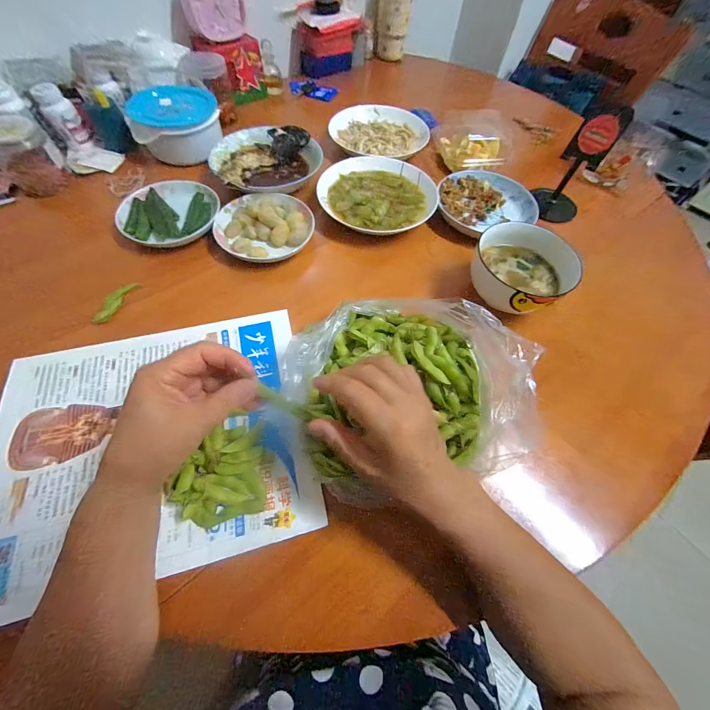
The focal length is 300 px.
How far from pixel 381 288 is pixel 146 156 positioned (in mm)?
549

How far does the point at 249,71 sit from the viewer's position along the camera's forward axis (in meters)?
0.704

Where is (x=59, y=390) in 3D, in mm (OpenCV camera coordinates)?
(-351, 42, 359)

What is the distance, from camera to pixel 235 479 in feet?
1.038

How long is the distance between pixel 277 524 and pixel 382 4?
4.132ft

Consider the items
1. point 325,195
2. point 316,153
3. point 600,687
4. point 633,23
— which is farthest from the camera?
point 633,23

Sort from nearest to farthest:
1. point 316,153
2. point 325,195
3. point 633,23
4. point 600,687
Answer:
point 600,687 < point 325,195 < point 316,153 < point 633,23

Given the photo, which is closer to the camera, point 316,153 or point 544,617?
point 544,617

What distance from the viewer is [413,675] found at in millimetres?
283

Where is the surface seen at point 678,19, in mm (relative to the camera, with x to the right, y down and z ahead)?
(900, -934, 842)

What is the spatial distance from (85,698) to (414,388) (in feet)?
1.056

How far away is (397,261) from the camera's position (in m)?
0.513

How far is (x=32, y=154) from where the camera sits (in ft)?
1.646

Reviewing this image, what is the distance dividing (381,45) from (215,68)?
58.2 centimetres

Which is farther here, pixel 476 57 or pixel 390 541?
pixel 476 57

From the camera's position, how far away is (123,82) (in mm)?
617

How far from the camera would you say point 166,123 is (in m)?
0.568

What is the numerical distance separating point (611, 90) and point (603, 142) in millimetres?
843

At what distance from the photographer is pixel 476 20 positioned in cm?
102.8

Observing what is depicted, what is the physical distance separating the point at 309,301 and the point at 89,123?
23.00 inches

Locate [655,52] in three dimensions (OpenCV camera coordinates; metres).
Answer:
(0.873, -0.880, 0.879)

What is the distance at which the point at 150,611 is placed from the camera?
25.0 cm

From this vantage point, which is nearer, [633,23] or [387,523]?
[387,523]
